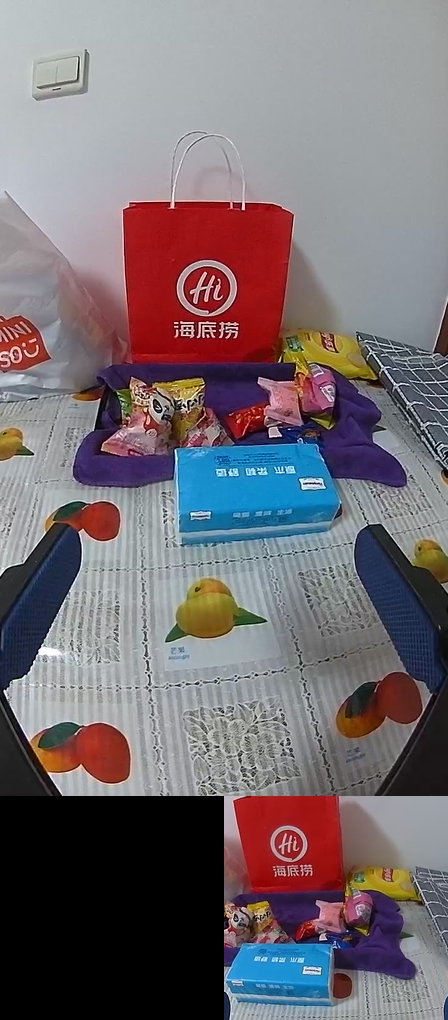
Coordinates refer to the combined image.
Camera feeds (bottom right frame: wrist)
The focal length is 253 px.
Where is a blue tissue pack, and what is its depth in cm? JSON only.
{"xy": [283, 979], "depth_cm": 33.6}
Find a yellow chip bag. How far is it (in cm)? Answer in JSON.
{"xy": [384, 880], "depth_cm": 60.2}
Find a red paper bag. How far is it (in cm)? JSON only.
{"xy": [291, 841], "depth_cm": 52.6}
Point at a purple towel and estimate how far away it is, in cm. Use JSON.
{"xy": [382, 956], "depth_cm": 40.1}
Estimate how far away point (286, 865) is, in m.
0.559
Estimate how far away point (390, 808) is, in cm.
59.8
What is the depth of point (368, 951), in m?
0.406
